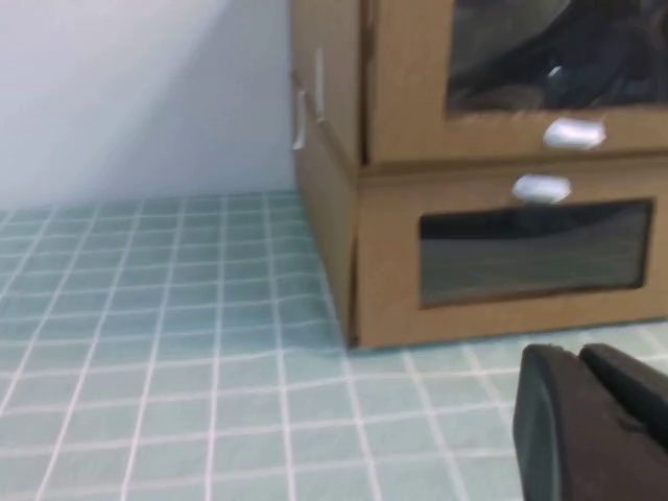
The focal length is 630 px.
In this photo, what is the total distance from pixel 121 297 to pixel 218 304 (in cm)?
8.5

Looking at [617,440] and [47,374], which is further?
[47,374]

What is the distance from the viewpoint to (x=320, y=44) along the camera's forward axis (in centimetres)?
51.1

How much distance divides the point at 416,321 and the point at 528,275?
9.3 centimetres

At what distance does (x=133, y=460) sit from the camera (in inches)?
14.93

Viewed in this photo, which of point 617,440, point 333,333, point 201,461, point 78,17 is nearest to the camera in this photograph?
point 617,440

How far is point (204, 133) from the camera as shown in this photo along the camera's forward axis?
0.730m

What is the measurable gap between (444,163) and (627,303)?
199 mm

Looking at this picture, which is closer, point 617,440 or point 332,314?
point 617,440

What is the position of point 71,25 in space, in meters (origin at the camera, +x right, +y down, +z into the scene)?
(-0.264, -0.241, 0.659)

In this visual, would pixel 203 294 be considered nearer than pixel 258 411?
No

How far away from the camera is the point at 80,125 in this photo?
0.704 metres

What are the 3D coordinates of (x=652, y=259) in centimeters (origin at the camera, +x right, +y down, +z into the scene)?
(24.6, 0.0, 48.2)

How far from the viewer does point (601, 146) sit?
428 millimetres

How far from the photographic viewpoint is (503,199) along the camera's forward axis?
1.442ft

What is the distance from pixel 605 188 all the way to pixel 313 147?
25.6 centimetres

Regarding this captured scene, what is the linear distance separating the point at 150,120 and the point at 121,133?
3.6cm

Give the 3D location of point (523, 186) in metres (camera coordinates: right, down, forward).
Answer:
(0.135, -0.050, 0.437)

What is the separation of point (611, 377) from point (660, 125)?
39.1cm

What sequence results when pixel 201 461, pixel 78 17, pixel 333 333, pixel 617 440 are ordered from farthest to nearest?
pixel 78 17 → pixel 333 333 → pixel 201 461 → pixel 617 440

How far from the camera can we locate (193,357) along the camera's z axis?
1.545ft

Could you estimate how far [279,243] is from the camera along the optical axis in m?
0.639

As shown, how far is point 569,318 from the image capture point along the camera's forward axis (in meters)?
0.490
